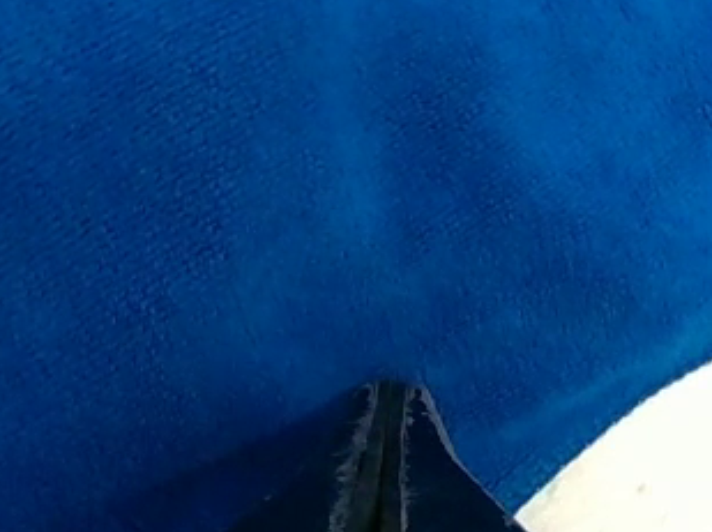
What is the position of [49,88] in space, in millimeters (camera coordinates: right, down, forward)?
(-42, -25, 128)

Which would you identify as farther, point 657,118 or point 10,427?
point 657,118

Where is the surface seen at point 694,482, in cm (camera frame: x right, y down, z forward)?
(7.4, 4.7, 19.0)

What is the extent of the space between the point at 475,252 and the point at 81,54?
0.067 meters

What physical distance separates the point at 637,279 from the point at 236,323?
0.072m

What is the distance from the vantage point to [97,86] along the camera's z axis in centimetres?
12.9

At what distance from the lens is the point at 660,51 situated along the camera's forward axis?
0.158 metres

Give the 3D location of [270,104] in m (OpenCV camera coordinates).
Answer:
(-0.013, -0.024, 0.137)

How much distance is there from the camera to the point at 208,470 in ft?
0.453

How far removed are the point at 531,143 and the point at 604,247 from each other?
0.077 ft

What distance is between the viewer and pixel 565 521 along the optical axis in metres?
0.179

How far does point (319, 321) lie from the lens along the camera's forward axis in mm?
142

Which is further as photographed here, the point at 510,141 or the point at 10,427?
the point at 510,141

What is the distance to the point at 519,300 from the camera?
15.2 centimetres

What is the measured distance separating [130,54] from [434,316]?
61mm

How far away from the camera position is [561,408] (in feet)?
0.516

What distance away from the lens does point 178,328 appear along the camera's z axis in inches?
5.32

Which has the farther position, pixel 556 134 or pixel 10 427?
pixel 556 134

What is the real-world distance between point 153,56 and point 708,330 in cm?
11.2

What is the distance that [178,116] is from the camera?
133mm
